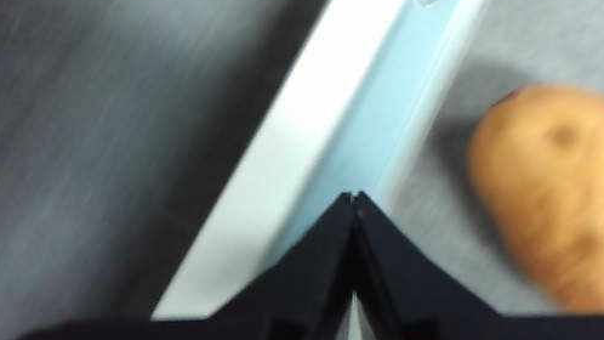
Compute the depth of the potato in camera coordinates. (in mm)
Answer:
175
How far left or right should I steer the arm to line up with the potato, in mm?
Answer:
right by 75
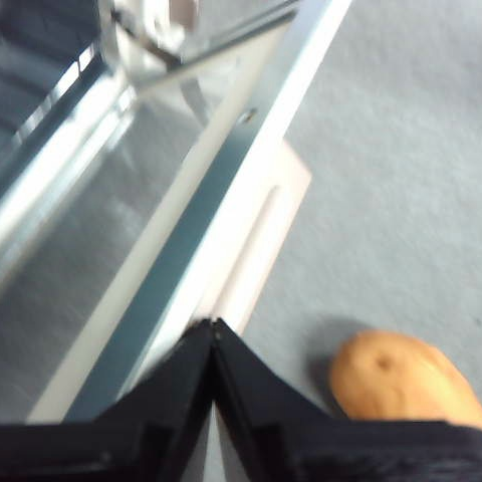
Compute the depth of the handle @ (268,242) in camera coordinates. (in mm)
Answer:
155
How far left or right should I steer the arm to line up with the handle @ (268,242), in mm?
Answer:
right by 18
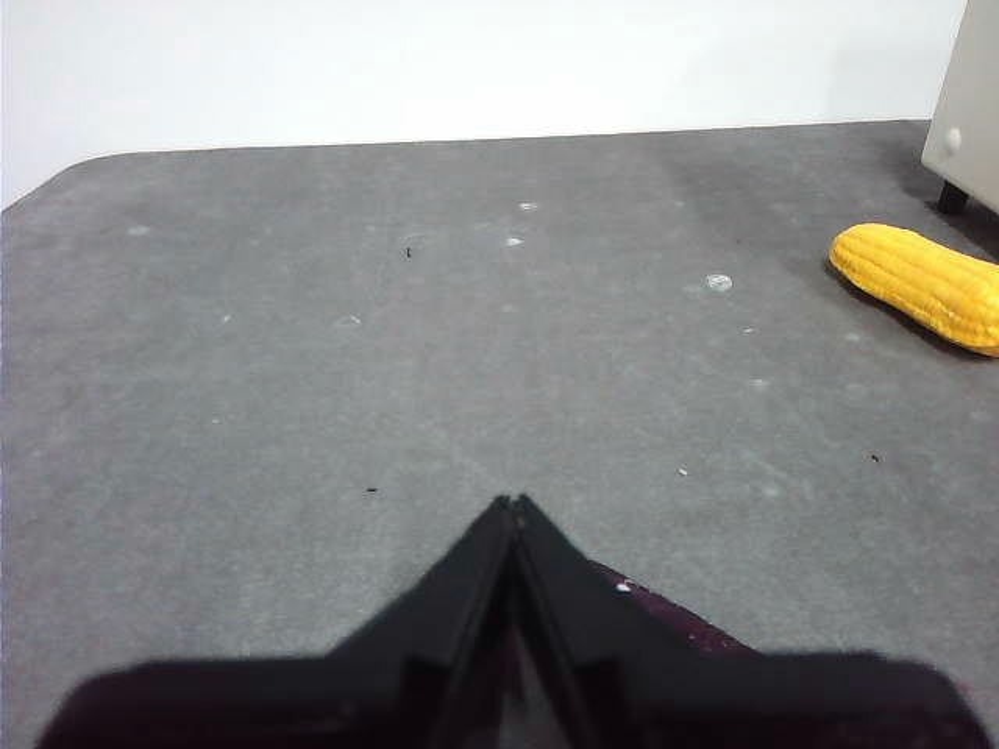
Compute the depth of the corn cob in camera coordinates. (in mm)
Answer:
382
How far left or right should I steer the arm to line up with the corn cob, in mm?
Answer:
right by 219
